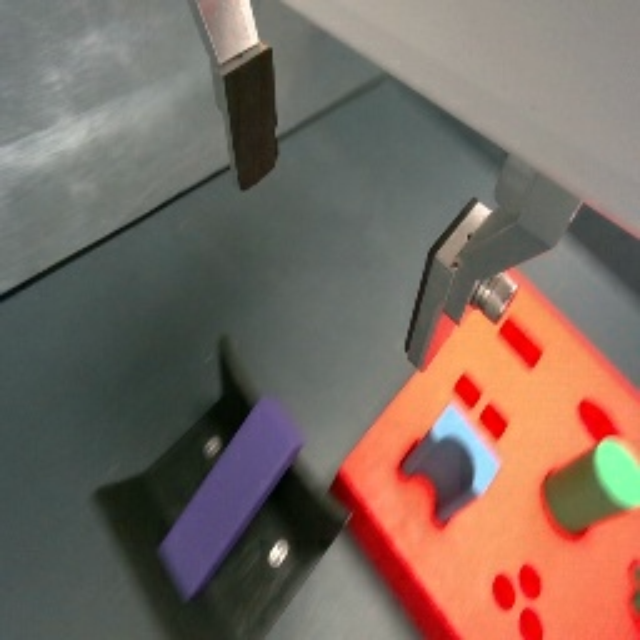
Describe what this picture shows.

A robot gripper hangs over a dark surface with a purple block resting in a black holder, next to a red board with cutouts holding a blue piece and a green cylinder.

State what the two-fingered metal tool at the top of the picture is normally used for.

It is normally used for gripping and picking up objects.

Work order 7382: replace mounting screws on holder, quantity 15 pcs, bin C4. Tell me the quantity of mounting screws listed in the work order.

The work order lists 15 pcs of mounting screws.

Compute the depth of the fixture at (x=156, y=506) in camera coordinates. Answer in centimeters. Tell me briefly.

Roughly 27.2cm.

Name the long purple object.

A rectangular block

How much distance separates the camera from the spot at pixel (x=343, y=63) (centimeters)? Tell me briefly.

51.7cm or so.

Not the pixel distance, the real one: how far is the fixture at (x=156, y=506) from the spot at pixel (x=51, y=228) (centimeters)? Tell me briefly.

Roughly 20.9cm.

